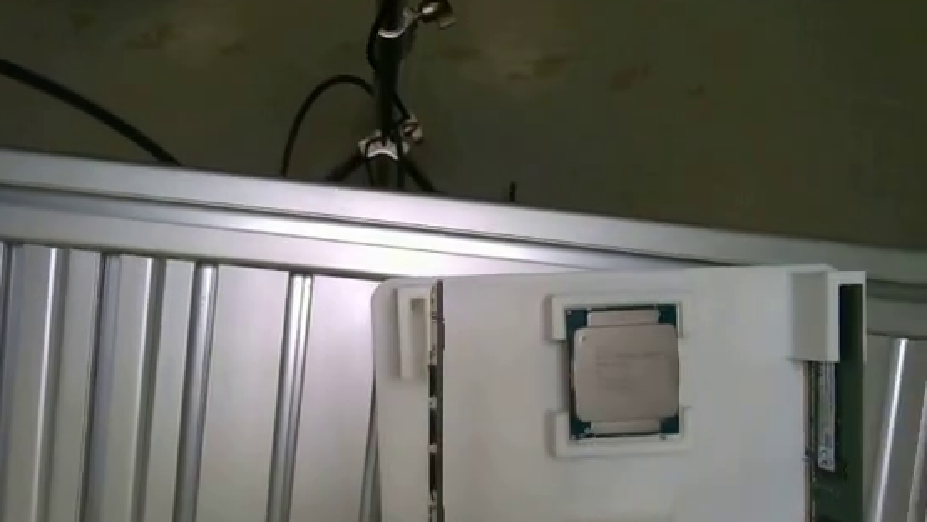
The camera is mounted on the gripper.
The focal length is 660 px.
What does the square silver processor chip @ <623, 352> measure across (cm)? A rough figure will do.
4 centimeters
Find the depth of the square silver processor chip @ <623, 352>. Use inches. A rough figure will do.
10 inches
